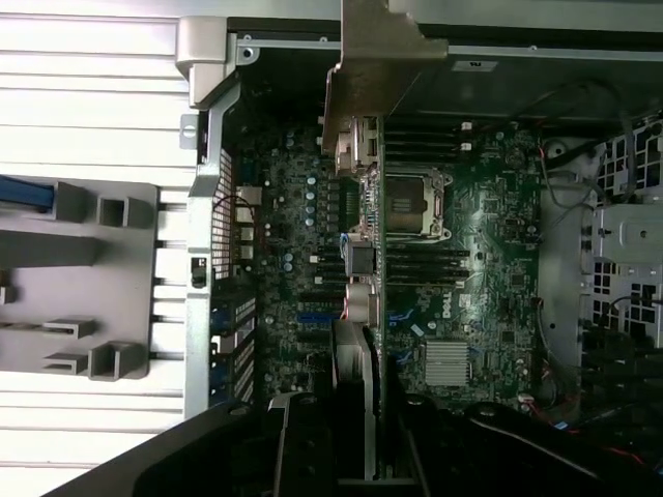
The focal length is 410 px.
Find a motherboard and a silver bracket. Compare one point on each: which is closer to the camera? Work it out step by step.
Motherboard: pixel (454, 192), depth ≈ 41.4 cm
Silver bracket: pixel (385, 52), depth ≈ 10.0 cm
Compare the depths: 10.0 < 41.4
Closer: silver bracket
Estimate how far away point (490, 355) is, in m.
0.41
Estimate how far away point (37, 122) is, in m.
0.43
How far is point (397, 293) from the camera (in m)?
0.41
